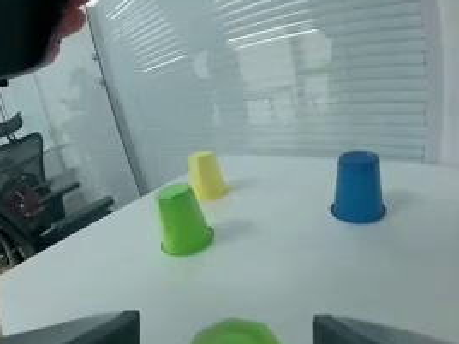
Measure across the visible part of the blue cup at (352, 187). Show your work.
Actual size ≈ 5.8 cm
Opposite edges: (334, 187), (381, 187)
Apparent size = 381 - 334 = 47 px
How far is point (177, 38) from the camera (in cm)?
67.5
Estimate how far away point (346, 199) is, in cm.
30.4
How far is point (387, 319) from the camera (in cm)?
17.5
